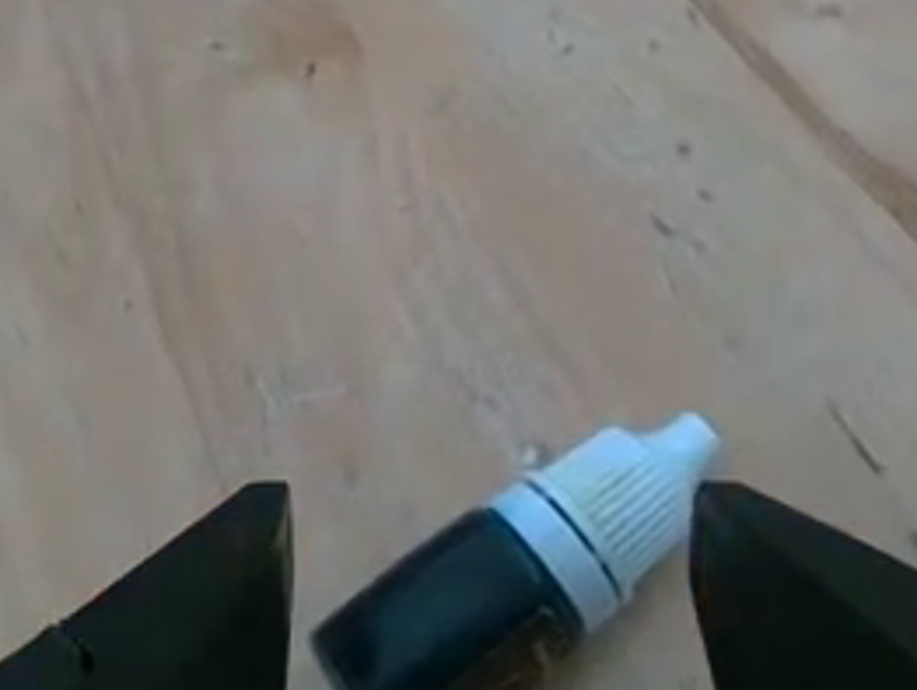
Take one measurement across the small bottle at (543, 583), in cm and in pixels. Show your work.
Actual size ≈ 1.6 cm
Endpoints: (483, 509), (582, 631)
Size in the image = √((582 − 483)² + (631 − 509)²) = 157 px
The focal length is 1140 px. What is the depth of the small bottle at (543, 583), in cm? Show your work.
Depth = focal length × actual size ÷ size in the image = 1140 × 1.6 ÷ 157 = 11.6 cm
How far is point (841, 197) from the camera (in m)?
0.15
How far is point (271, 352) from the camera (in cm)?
15.9
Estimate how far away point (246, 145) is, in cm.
18.3
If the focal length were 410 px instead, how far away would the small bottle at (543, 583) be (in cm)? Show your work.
Depth = focal length × actual size ÷ size in the image = 410 × 1.6 ÷ 157 = 4.2 cm
